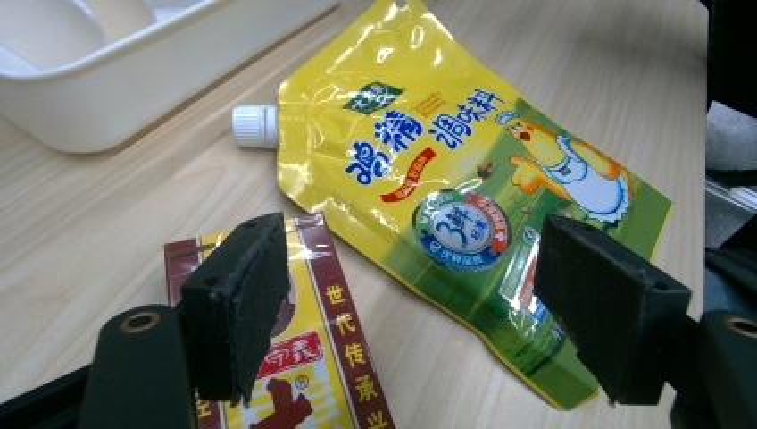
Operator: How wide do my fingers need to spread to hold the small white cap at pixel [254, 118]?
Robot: roughly 0.8 inches
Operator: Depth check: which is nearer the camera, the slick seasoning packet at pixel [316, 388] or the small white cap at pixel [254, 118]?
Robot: It looks like the slick seasoning packet is nearer.
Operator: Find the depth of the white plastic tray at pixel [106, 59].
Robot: The depth is 5.8 inches.
